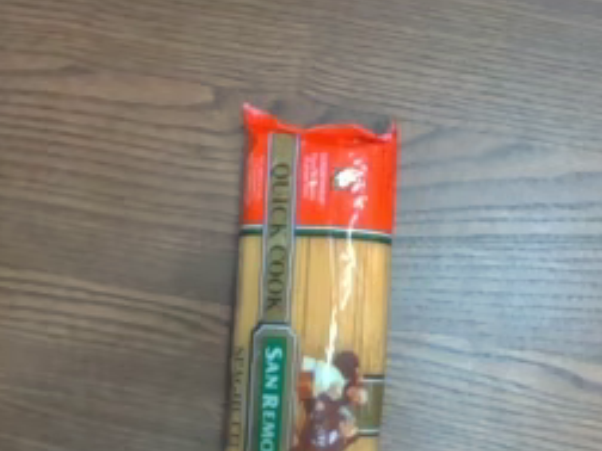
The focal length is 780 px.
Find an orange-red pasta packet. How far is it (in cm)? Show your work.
Position in the image: (318, 187)
Edge pixels: (229, 400), (379, 409)
Size in the image = √((379 - 229)² + (409 - 400)²) = 150 px
Actual size ≈ 8.2 cm
Depth = focal length × actual size / size in the image = 780 × 8.2 / 150 = 42.6 cm
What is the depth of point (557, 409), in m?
0.445
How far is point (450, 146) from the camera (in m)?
0.451
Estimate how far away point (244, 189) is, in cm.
43.4
